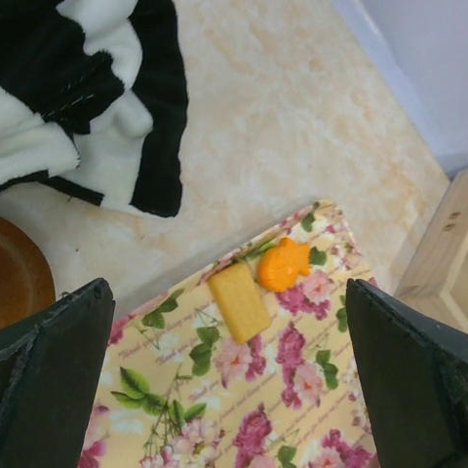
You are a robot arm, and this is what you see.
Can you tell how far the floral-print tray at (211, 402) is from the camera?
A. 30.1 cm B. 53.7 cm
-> A.
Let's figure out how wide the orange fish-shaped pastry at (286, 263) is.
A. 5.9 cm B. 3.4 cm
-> B.
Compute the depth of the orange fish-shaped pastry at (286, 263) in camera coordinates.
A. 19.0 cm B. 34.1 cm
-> B.
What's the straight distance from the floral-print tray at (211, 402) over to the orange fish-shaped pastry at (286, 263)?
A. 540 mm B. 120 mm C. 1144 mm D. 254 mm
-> B.
